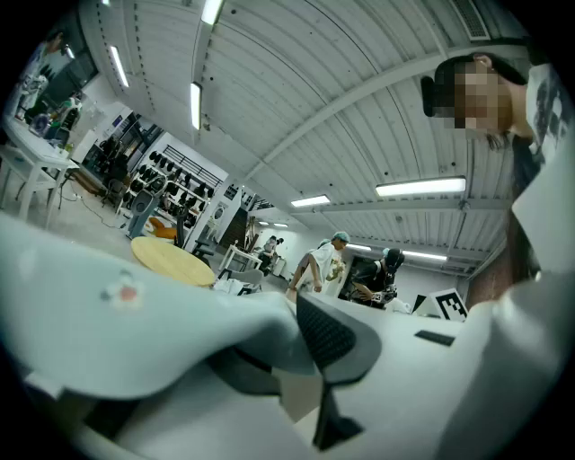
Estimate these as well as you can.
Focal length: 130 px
Input: For this image, determine the depth of pixel [194, 239]. Answer in feet.
Output: 11 feet
Input: From this vantage point, how far off is pixel [329, 185]? Answer in feet.
Output: 10 feet
Input: Going by depth from the camera, is pixel [279, 185] the nearer one relative to pixel [314, 171]? Answer yes or no.
Output: no
Input: What's the length of the vector from pixel [194, 239] to pixel [314, 171]? Answer in feet.
Output: 12 feet
Input: Give an estimate of the distance between pixel [279, 185] and pixel [365, 150]. Answer in feet.
Output: 9 feet
Input: What distance is pixel [365, 150] from the camera at? Answer in feet.
Output: 6 feet
Input: I'm checking: pixel [238, 169] further than 7 feet from the camera? Answer yes or no.
Output: yes
Input: What distance separates pixel [329, 185] from pixel [269, 146]? Answer in feet.
Output: 5 feet
